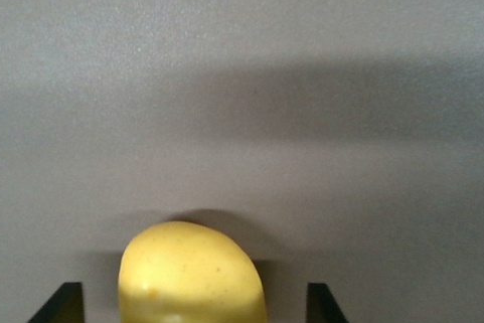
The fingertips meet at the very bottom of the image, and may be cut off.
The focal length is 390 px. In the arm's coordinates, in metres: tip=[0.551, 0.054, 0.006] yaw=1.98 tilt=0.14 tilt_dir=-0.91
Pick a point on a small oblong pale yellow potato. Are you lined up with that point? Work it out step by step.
Small oblong pale yellow potato: at (191, 296)
Spot straight below the gripper: (195, 309)
Gap right in the image: about 0.005 m
Gap up in the image: about 0.019 m
Image right, in the arm's axes = (cos(yaw), sin(yaw)) = (cos(1.98), sin(1.98)) = (-0.398, 0.917)
Image up, in the arm's axes = (-sin(yaw), cos(yaw)) = (-0.917, -0.398)
Move = gap right * image right + gap up * image up = 0.005 * (-0.398, 0.917) + 0.019 * (-0.917, -0.398) = (-0.019, -0.003) m
Target = tip + move = (0.551, 0.054) + (-0.019, -0.003) = (0.532, 0.051) m
Length of the move = sqrt((-0.019)^2 + (-0.003)^2) = 0.019 m
Lined up (within 0.02 m)? 0.019 < 0.02, so yes
